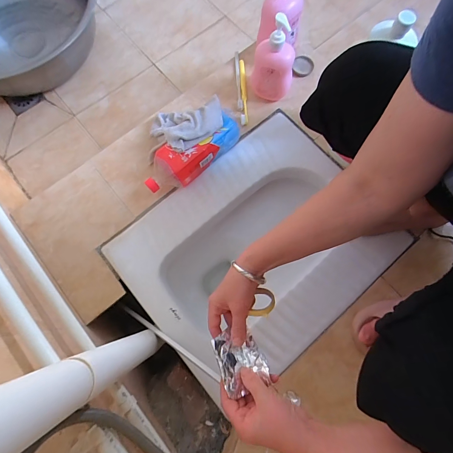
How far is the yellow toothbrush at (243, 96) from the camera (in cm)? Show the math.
Opposite edges: (242, 59), (245, 125)
True span across the line of sight ≈ 15.6 cm
Span in pixels = √((245 - 242)² + (125 - 59)²) = 66 px
Focal length ≈ 290 px
Distance = focal length · true span / span in pixels = 290 · 15.6 / 66 = 68.5 cm
